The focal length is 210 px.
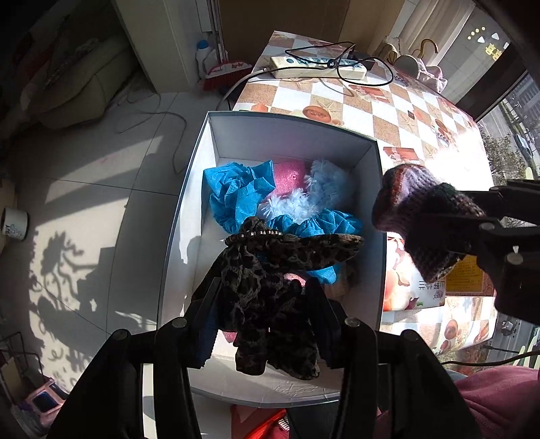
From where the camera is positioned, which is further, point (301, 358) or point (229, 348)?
point (229, 348)

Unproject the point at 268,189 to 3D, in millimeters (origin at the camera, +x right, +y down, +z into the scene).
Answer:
(4, -45, 229)

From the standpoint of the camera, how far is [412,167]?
0.336 feet

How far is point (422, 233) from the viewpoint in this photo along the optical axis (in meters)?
0.090

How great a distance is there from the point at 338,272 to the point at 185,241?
0.165m

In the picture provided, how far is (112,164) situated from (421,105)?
1383 mm

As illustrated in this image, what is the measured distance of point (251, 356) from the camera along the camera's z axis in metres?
0.096

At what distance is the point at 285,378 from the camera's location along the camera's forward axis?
19.4 cm

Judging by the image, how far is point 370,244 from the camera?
20.4cm

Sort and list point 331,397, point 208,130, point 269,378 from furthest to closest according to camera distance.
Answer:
point 208,130
point 269,378
point 331,397

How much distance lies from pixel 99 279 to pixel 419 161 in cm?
129.0

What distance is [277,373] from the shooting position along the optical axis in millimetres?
204

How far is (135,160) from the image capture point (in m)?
0.899

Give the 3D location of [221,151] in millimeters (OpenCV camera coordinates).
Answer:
(-62, -113, 279)

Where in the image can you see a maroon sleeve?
(499,402)

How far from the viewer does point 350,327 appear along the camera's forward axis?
0.072 metres

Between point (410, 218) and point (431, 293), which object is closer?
point (410, 218)

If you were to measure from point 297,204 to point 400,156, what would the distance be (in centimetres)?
25.5
